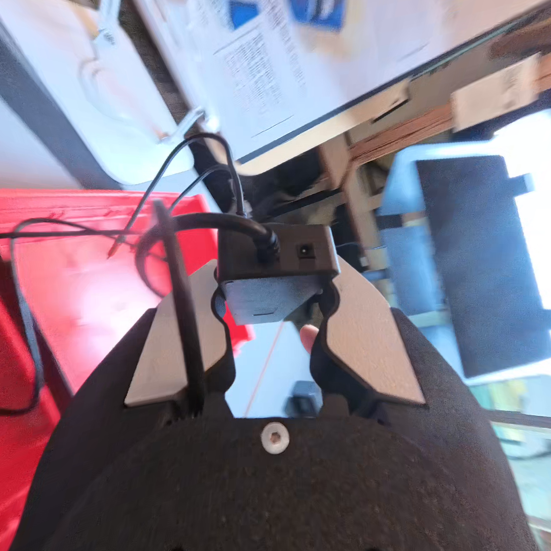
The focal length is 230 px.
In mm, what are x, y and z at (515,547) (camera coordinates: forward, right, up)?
(39, 41, -46)

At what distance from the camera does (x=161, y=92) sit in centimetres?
41.5

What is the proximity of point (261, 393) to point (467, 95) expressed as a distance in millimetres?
2485

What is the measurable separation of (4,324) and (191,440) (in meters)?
0.27

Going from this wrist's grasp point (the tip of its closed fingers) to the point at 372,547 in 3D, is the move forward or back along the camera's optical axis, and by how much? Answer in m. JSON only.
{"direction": "back", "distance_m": 0.107}

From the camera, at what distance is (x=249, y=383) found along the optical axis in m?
0.46

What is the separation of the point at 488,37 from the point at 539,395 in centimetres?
654.9

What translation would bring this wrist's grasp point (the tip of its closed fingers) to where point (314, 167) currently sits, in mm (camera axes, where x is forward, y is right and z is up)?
(1641, 301, 824)

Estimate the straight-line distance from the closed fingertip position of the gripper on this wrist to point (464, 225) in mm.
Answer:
154

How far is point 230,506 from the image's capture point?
4.1 cm

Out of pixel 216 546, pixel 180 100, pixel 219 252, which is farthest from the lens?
pixel 180 100

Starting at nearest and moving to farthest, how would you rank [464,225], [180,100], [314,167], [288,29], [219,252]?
1. [219,252]
2. [464,225]
3. [288,29]
4. [180,100]
5. [314,167]

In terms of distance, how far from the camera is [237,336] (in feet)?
1.10

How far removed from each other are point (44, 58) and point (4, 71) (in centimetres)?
5.0

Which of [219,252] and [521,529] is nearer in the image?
[521,529]

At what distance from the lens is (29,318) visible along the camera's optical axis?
0.18 metres

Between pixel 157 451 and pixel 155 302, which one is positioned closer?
pixel 157 451

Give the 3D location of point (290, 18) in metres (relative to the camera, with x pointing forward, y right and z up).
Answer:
(0.224, 0.015, 0.249)

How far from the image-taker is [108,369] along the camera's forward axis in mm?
68

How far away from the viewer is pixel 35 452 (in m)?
0.20

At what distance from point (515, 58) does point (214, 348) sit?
6.15 meters

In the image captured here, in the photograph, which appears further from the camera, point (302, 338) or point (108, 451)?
point (302, 338)

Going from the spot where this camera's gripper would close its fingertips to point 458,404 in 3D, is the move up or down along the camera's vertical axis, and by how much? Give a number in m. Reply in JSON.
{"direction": "down", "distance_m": 0.041}

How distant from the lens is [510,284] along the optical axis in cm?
17.2

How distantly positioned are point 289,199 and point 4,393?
2.15 metres

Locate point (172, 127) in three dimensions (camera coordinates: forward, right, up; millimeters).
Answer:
(402, -180, 257)

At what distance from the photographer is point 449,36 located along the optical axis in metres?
0.23
